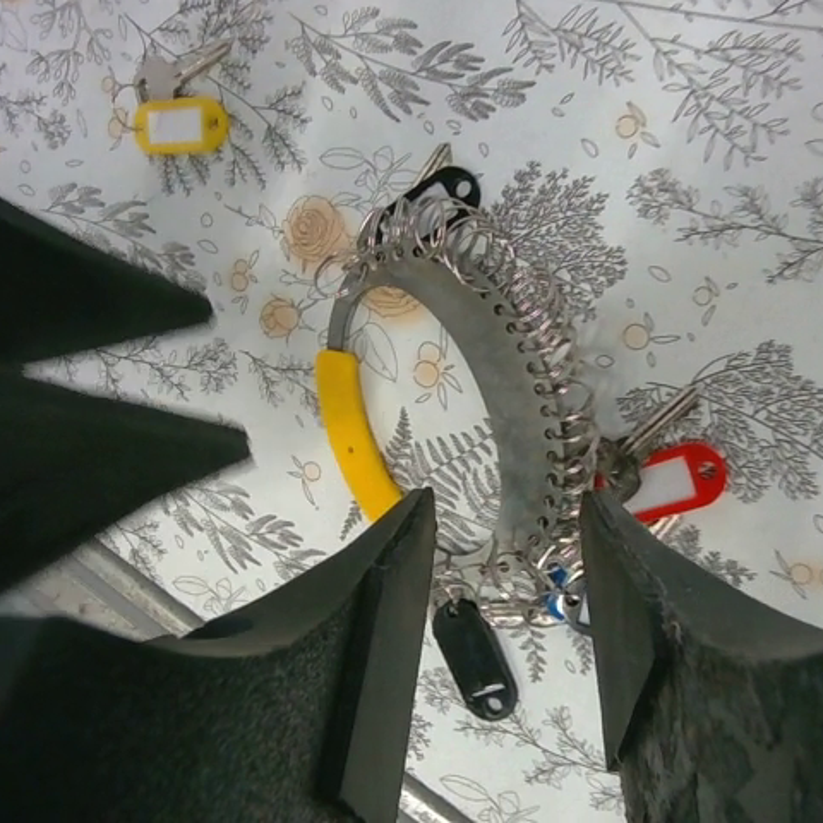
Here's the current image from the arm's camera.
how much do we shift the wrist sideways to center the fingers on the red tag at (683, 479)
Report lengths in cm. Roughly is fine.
Right 6 centimeters.

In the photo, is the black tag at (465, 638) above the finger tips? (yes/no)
No.

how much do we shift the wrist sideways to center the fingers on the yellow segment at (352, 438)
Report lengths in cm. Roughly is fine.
Left 6 centimeters.

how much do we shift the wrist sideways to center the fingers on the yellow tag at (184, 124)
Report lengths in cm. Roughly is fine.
Left 14 centimeters.

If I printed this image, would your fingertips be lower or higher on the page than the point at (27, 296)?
Lower.

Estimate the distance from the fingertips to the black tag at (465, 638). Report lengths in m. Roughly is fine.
0.12 meters.

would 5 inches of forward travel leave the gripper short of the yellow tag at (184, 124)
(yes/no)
Yes.

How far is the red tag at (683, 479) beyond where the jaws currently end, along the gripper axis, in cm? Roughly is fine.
5 centimeters.

